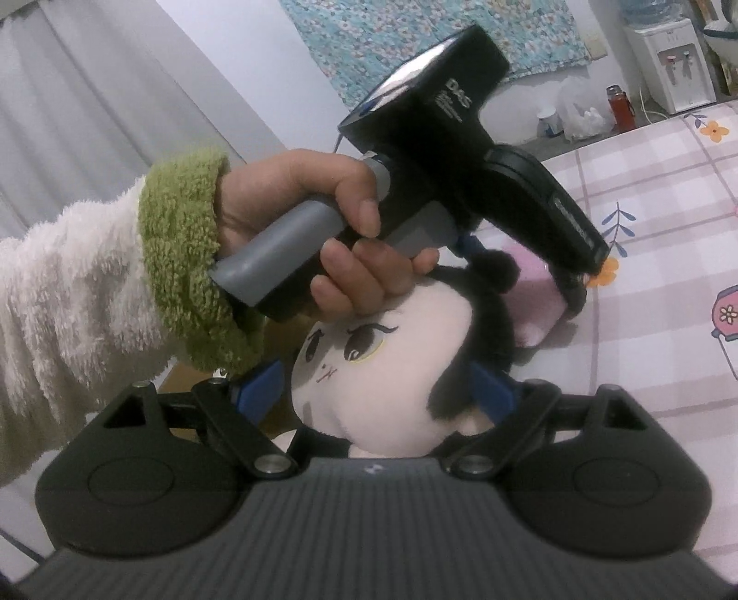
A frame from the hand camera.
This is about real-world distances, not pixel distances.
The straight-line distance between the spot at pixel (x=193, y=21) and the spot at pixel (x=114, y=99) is 561 millimeters.
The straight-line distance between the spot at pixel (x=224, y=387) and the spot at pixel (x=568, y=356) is 218 millimeters.
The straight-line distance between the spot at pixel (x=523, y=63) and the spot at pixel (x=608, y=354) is 1496 millimeters.
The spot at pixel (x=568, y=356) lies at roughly 213 millimeters from the camera.
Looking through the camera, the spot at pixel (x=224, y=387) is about 92 millimeters away.
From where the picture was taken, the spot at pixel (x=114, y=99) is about 1165 millimeters away.
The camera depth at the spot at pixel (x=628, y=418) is 66 millimeters.
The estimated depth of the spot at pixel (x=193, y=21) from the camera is 1160 millimeters.
